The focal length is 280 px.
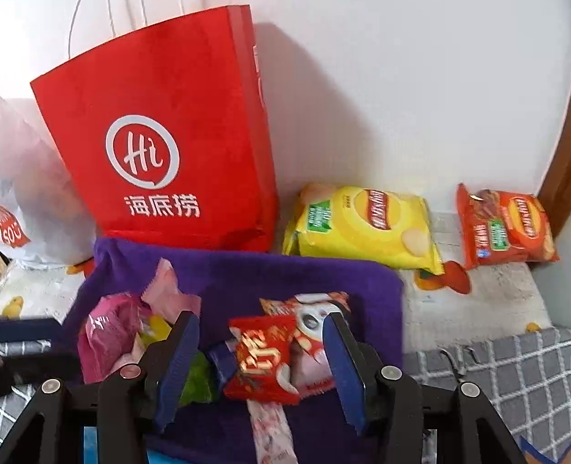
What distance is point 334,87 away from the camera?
286mm

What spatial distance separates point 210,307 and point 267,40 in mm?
292

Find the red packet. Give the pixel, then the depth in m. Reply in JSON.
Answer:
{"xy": [262, 360], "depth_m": 0.184}

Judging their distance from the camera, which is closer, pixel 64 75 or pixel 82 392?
pixel 82 392

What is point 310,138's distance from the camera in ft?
1.093

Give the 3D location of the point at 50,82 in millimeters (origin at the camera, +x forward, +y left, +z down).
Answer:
(169, 219, -150)

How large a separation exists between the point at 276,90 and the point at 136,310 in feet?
0.904

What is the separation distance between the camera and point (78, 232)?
0.315 metres

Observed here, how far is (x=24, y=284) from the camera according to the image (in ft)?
1.005

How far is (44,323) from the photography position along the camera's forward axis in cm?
13.7

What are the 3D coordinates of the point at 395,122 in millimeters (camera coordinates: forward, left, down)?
(307, -136, -134)

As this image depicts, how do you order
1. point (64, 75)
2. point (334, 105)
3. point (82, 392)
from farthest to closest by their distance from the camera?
point (334, 105) → point (64, 75) → point (82, 392)

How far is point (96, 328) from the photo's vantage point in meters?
0.196

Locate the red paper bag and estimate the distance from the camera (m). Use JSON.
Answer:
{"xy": [164, 118], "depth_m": 0.209}

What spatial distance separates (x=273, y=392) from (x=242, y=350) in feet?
0.127

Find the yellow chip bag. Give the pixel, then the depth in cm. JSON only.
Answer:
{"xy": [365, 223], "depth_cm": 31.2}

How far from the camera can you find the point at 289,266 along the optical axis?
284 millimetres

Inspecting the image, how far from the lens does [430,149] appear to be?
32.5 cm

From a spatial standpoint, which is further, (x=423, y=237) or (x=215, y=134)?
(x=423, y=237)

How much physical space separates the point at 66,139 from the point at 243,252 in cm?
23.4

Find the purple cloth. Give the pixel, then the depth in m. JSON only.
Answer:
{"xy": [370, 292], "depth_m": 0.259}
